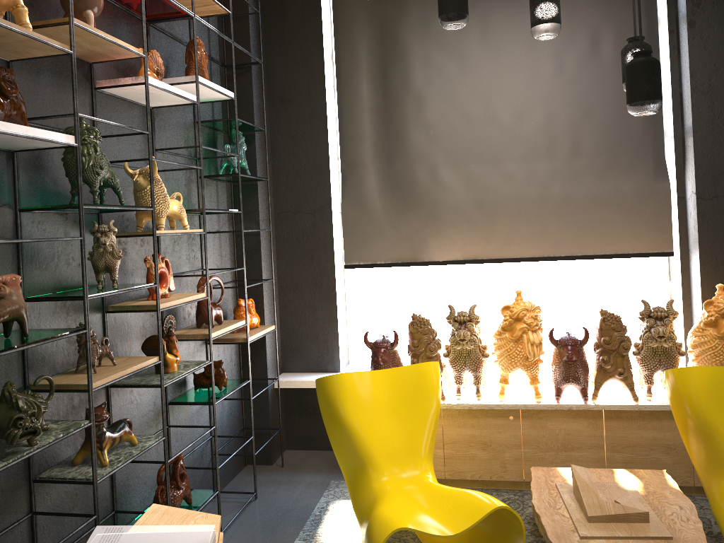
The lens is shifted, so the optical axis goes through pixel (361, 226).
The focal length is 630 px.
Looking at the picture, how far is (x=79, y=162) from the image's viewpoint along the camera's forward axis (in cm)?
227

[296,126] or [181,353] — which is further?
[296,126]

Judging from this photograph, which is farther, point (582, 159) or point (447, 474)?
point (582, 159)

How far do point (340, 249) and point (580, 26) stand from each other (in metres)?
2.25

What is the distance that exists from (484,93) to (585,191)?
93 centimetres

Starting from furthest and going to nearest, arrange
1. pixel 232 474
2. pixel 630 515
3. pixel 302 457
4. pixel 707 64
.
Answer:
pixel 302 457 > pixel 232 474 > pixel 707 64 > pixel 630 515

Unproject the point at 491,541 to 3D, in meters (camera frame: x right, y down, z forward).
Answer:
(0.57, 1.39, 2.75)

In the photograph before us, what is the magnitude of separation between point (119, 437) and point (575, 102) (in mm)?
3332

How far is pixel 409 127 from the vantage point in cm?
433

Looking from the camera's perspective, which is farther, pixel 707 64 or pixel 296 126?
pixel 296 126

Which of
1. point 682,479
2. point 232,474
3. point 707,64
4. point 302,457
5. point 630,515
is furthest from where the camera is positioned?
point 302,457

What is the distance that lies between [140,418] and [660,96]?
270cm

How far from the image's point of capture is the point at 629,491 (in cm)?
287

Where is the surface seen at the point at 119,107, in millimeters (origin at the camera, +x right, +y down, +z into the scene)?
(-1170, -573, 3011)

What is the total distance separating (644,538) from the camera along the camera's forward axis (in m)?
2.46

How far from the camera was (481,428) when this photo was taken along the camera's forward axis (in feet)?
12.0

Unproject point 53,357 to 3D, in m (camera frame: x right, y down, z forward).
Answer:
(-1.22, 0.52, 2.48)

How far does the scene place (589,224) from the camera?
4119 millimetres

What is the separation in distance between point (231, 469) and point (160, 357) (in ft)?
5.37

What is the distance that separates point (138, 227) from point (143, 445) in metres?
0.98

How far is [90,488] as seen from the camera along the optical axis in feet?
8.73

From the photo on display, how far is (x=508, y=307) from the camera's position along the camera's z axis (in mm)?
3600

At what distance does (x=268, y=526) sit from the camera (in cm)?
339
